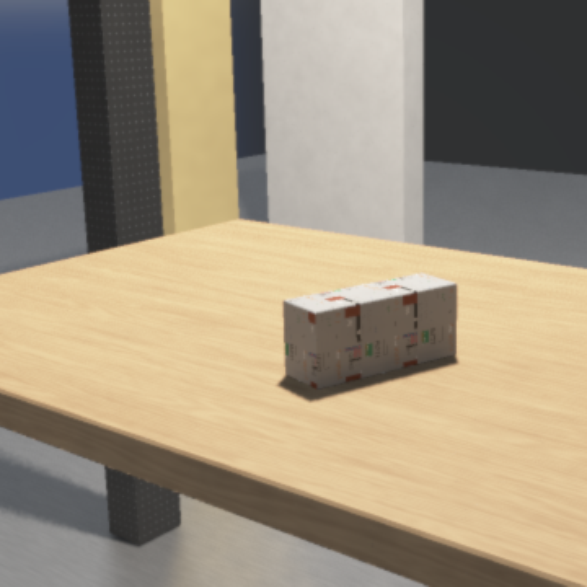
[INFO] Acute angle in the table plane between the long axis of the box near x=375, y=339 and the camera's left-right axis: 33°
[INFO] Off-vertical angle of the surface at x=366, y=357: 0°
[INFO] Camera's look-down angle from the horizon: 15°
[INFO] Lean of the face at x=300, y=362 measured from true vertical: 0°
